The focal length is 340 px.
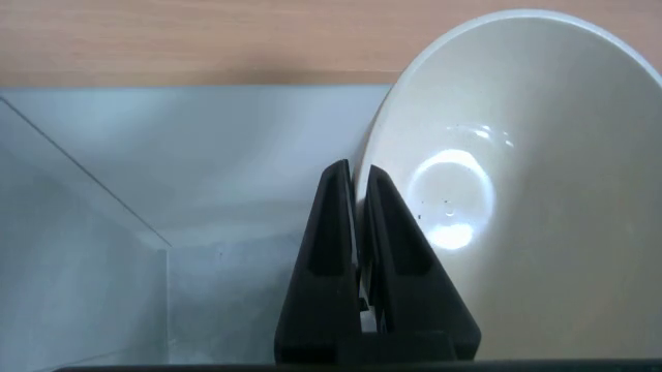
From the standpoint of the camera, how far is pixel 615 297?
13.3 cm

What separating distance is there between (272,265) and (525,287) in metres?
0.810

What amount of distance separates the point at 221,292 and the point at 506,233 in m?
0.818

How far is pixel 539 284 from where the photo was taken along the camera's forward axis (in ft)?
0.493

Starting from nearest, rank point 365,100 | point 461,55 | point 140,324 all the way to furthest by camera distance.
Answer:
point 461,55
point 365,100
point 140,324

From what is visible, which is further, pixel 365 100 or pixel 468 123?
pixel 365 100

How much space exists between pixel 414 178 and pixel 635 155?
87 millimetres

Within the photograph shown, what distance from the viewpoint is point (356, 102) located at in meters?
0.326

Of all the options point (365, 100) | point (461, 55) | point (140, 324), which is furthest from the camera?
point (140, 324)

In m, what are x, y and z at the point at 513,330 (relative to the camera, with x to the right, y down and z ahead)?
(0.078, 0.060, 0.144)

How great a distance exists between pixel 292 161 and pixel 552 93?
337mm

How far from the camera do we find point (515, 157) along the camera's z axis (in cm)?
16.0

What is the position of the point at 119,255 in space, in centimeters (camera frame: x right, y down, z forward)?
(-35.2, 10.7, 55.5)

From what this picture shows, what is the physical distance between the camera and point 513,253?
0.159m

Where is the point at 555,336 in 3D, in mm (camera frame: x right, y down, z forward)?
(91, 59, 136)

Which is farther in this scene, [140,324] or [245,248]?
[245,248]

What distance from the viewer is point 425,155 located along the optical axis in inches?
6.10

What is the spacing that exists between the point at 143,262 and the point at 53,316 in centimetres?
32.5

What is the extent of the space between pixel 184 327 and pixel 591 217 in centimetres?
87.4

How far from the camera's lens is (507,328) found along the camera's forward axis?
0.475ft

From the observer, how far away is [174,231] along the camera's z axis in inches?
26.89

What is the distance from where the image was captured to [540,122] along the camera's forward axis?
5.93 inches
